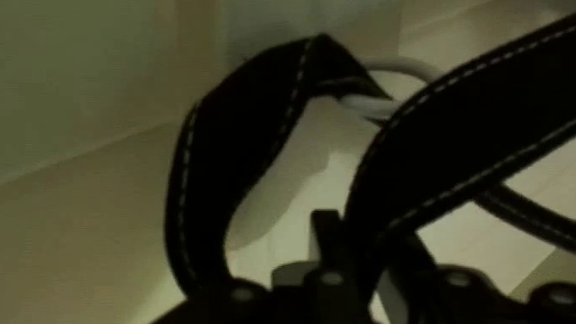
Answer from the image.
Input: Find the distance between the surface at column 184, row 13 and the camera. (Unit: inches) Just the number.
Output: 7.5
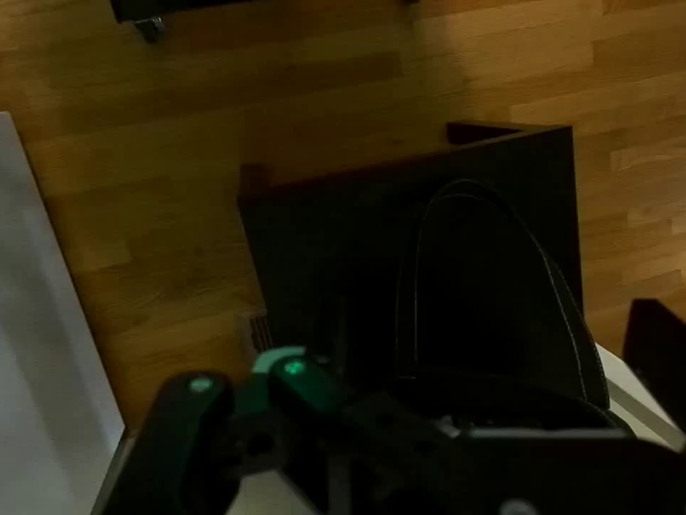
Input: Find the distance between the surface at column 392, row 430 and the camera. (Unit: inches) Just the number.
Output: 3.4
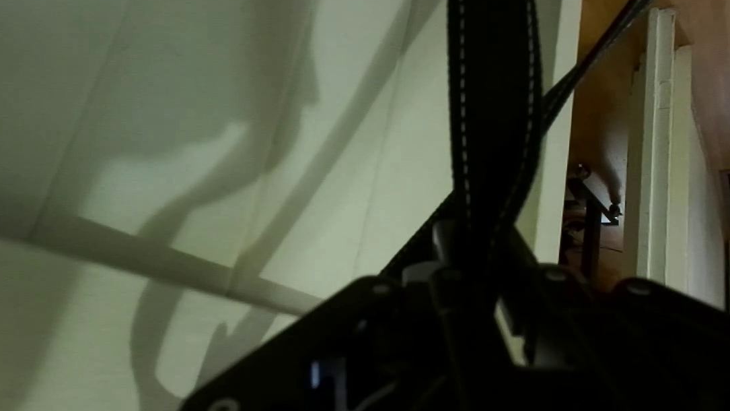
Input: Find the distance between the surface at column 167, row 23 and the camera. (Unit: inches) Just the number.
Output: 8.3
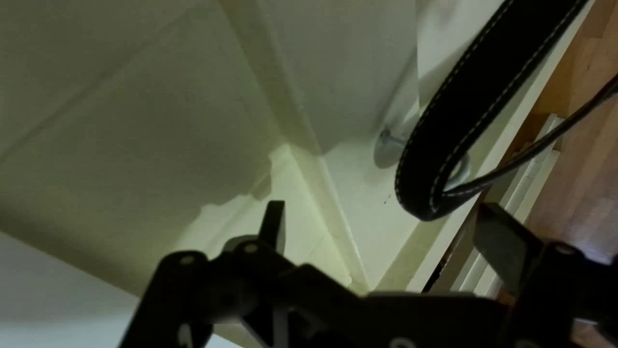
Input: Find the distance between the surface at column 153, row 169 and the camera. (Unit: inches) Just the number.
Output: 5.0
